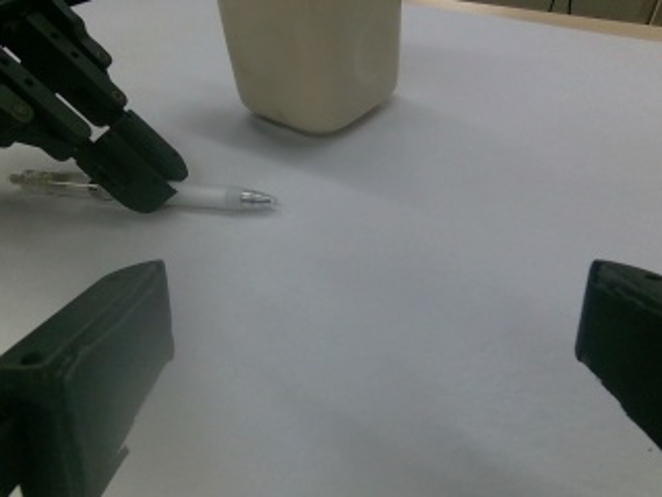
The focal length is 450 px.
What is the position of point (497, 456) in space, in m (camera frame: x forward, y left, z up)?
(0.125, -0.047, -0.058)

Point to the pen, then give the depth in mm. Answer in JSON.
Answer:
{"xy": [214, 195], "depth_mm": 212}

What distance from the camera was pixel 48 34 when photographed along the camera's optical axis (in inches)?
7.53

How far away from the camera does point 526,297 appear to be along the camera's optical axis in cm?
16.5

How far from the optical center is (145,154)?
0.684ft

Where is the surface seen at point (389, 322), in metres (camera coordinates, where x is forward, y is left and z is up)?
(0.161, -0.021, -0.026)

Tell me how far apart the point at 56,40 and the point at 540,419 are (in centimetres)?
23.7

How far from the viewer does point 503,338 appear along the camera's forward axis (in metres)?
0.15

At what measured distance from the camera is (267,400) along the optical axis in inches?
5.62

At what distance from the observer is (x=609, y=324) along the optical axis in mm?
76

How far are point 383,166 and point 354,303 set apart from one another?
0.09 metres

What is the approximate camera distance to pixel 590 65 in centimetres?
30.1

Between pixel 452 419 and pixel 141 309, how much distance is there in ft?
0.32

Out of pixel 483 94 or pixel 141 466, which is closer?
pixel 141 466

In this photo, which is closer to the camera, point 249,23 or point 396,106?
point 249,23

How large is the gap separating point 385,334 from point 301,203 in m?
0.08

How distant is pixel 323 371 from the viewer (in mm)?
149

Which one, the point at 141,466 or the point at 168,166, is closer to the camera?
the point at 141,466
